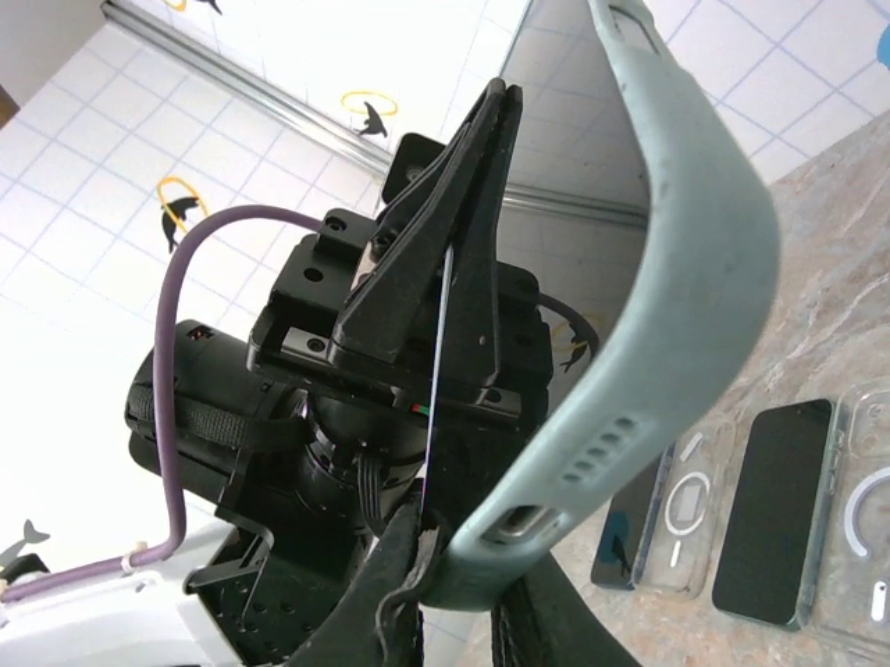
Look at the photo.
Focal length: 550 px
Determine the 3D coordinates of the phone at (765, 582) in the camera frame, defined as x right, y down, z forward, and express them in mm.
Answer:
[191, 151, 326]
